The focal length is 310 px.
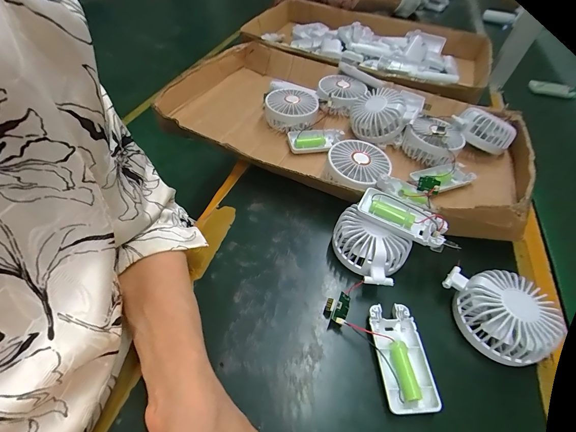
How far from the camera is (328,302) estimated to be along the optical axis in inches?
12.39

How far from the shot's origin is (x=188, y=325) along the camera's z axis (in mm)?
230

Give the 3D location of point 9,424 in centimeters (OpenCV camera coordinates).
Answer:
(-15.0, 11.2, 16.5)

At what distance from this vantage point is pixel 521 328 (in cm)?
28.2

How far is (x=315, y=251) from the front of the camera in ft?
1.203

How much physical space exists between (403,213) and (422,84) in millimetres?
372

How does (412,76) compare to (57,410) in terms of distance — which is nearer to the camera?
(57,410)

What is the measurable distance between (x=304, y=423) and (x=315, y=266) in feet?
0.503

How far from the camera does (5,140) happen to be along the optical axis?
0.497ft

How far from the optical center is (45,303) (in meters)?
0.180

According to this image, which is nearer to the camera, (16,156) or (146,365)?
(16,156)

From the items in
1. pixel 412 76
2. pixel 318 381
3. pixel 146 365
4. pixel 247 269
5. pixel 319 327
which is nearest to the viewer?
pixel 146 365

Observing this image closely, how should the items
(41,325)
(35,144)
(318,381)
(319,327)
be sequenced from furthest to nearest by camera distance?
(319,327) → (318,381) → (41,325) → (35,144)

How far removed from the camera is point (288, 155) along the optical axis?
1.566 feet

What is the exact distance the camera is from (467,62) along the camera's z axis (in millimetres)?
793

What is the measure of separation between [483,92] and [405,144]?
22.5 cm

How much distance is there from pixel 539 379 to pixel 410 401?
0.447 ft

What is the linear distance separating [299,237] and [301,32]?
0.620 m

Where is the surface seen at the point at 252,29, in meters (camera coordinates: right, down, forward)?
(-0.089, -0.465, 0.760)

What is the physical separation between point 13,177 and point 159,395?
0.157m

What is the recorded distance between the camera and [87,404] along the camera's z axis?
0.201 metres

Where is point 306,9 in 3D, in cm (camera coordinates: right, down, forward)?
(5.2, -57.4, 84.9)

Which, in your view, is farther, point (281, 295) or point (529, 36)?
point (529, 36)
